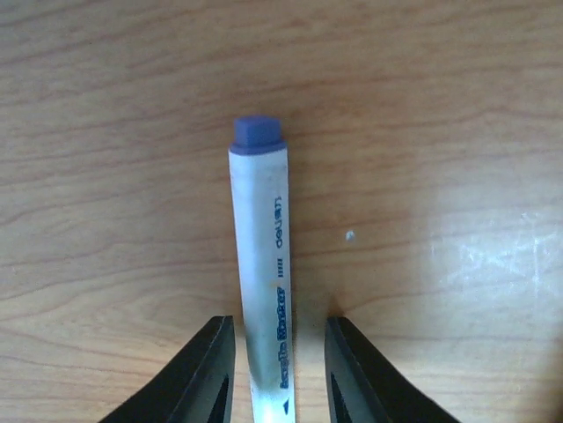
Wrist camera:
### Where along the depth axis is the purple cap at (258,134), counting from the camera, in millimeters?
approx. 75 millimeters

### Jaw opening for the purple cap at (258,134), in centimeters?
approx. 1.0 centimeters

